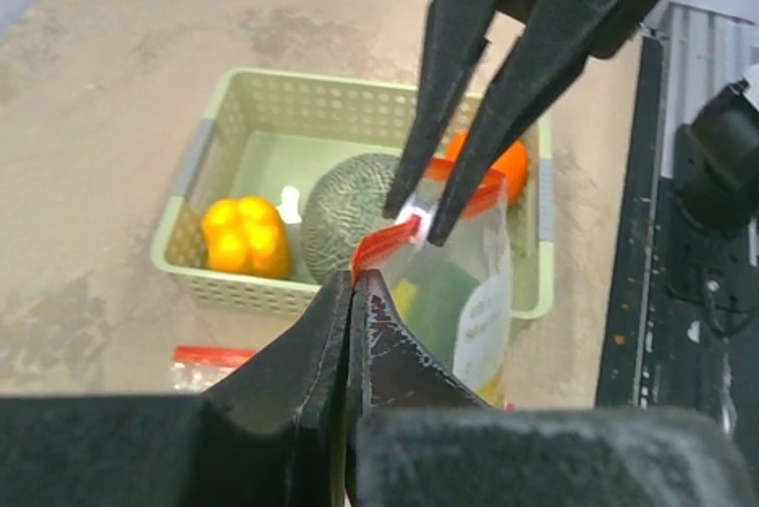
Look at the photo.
<question>Ignore everything else; how wide is the bell pepper at (x=243, y=229)? (in cm) Roughly is fine. Spell it out.</question>
<answer>Six centimetres.</answer>
<question>Does the pale green basket or the grey-green melon sit farther from the camera?</question>
<answer>The pale green basket.</answer>
